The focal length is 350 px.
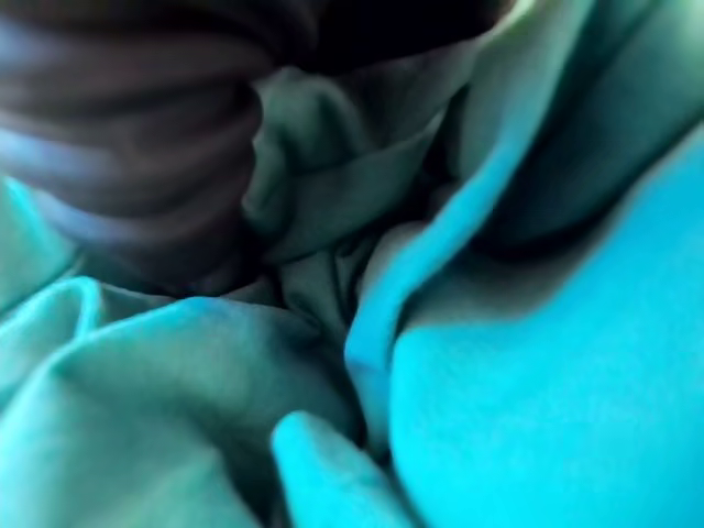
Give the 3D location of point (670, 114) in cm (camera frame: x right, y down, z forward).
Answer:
(4.7, -2.3, 4.8)

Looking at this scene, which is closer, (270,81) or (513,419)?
(513,419)

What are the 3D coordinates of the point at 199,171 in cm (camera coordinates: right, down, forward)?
(-2.7, -2.2, 7.0)

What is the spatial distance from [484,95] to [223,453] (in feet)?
0.260

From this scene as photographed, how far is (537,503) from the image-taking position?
4.1 cm

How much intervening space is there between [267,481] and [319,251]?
48 millimetres

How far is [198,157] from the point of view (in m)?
0.068

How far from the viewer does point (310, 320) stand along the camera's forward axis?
0.258 ft

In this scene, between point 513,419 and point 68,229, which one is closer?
point 513,419

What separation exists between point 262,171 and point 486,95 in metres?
0.047

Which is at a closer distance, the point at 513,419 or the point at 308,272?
the point at 513,419

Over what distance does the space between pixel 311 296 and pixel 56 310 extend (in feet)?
0.177

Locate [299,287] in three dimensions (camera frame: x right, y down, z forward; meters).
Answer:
(-0.008, 0.002, 0.081)

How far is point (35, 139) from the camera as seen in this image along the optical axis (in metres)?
0.062

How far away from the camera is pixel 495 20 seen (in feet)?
0.267

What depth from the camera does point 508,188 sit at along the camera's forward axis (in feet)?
0.204

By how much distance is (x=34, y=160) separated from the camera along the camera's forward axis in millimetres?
65

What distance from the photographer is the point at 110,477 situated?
0.053 m

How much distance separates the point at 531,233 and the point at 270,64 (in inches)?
2.22

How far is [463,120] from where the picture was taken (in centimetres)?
6.9
